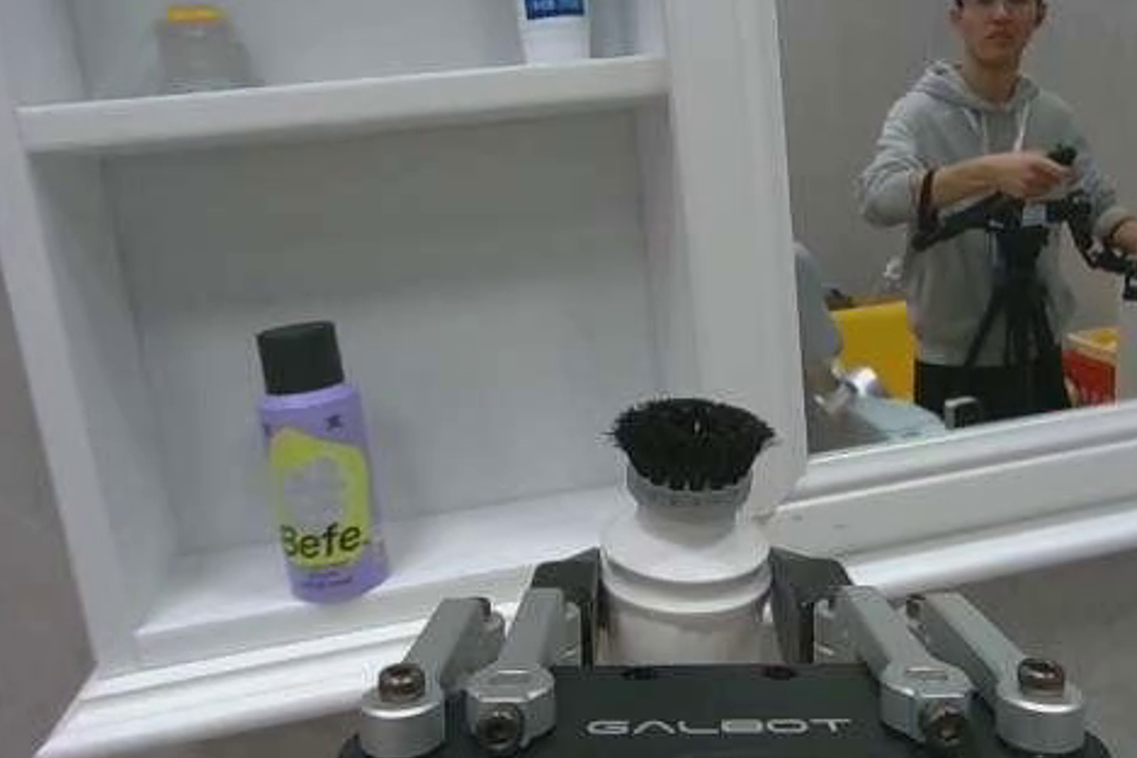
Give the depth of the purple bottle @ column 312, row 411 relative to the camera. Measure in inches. 14.5 in or so.
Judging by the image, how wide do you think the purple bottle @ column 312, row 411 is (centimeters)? About 3.8 cm.
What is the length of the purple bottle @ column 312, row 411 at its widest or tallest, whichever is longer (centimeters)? Roughly 11.3 cm.
